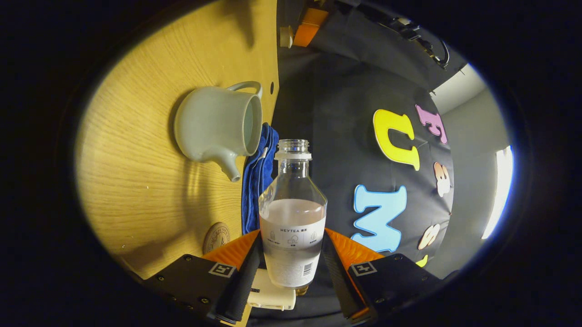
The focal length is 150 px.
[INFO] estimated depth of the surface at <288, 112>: 52.9 cm.
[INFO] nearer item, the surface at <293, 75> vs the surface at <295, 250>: The surface at <295, 250>.
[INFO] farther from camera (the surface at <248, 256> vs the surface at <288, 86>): The surface at <288, 86>.
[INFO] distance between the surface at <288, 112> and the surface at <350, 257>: 55.4 cm.
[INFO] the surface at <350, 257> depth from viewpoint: 7.9 cm.
